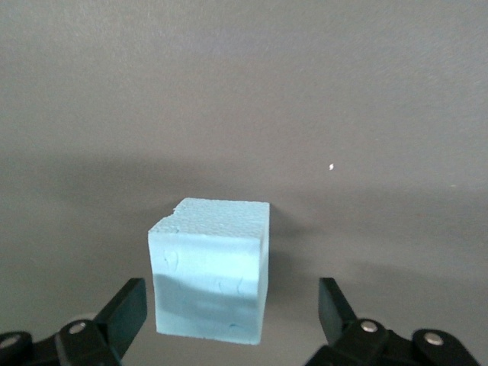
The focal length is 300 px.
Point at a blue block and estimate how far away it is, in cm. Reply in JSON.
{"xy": [209, 249], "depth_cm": 14.3}
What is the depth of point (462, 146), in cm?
17.5
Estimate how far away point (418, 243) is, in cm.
19.3
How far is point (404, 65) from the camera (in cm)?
16.8
